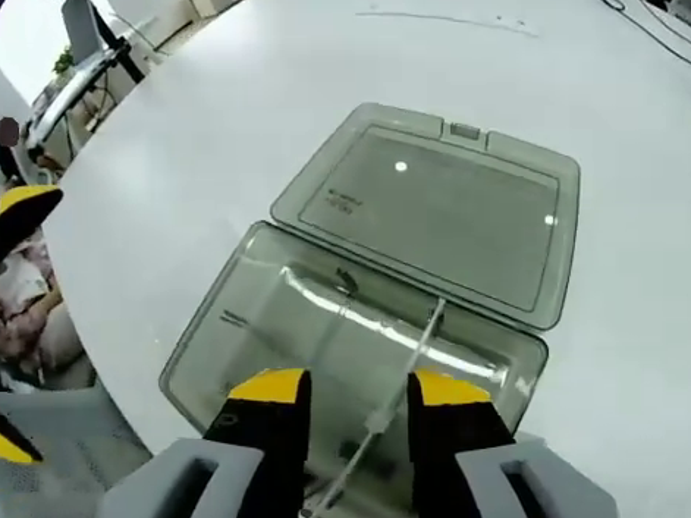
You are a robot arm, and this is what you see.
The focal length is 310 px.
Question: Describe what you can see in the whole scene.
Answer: A see-through greyish case with a hinged lid lies open on a white table, and your black and yellow gripper fingers are over its lower part. A thin, pale strip runs across the inside of the case between the fingers. Part of a cluttered room shows past the table's edge on the left, and a dark cable lies at the top right.

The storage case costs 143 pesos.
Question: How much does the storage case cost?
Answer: 143 pesos

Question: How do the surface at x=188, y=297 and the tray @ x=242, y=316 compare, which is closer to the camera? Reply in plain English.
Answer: The surface at x=188, y=297 and the tray @ x=242, y=316 differ in depth, and the closer of them is the tray @ x=242, y=316.

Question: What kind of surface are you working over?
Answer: A smooth white tabletop

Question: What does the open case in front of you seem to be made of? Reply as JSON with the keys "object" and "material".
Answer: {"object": "open case", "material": "translucent plastic"}

